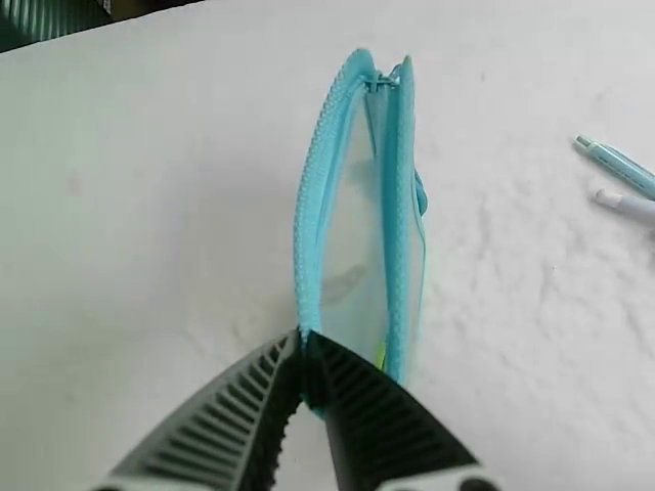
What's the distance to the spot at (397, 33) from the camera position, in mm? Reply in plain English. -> In camera coordinates, the spot at (397, 33) has a depth of 339 millimeters.
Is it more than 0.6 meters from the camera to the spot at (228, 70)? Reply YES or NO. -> NO
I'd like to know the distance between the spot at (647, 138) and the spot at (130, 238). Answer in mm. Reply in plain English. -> A straight line from the spot at (647, 138) to the spot at (130, 238) would be 363 millimeters long.
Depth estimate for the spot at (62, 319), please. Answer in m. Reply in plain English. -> Looking through the camera, the spot at (62, 319) is about 0.340 meters away.
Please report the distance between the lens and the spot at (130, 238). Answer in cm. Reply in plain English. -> The camera is separated from the spot at (130, 238) by 34.3 centimeters.
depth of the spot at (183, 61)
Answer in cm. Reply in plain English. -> The range from the camera to the spot at (183, 61) is 36.0 centimeters.
